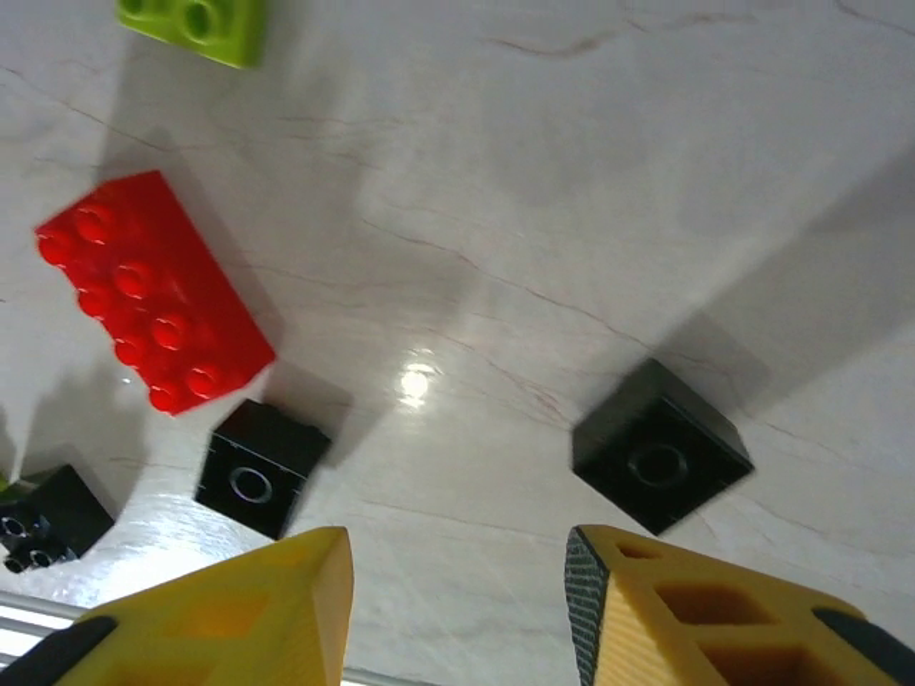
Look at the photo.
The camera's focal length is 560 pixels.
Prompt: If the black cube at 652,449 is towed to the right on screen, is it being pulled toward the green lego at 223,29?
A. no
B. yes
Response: A

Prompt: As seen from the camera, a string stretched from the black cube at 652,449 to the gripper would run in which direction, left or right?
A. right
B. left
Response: B

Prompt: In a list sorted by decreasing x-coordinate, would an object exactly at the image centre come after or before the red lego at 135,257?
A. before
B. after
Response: A

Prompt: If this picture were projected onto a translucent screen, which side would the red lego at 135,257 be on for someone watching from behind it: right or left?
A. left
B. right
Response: B

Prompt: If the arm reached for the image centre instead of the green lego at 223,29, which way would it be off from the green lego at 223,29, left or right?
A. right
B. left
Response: A

